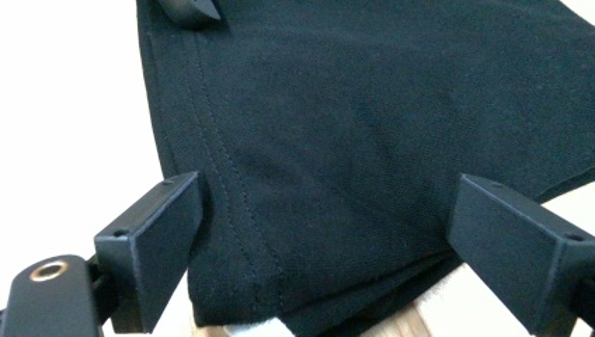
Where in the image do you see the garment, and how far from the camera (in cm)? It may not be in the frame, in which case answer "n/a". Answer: [365, 120], 11.3 centimeters
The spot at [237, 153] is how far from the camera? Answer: About 9.8 centimeters from the camera.
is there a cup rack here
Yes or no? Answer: no
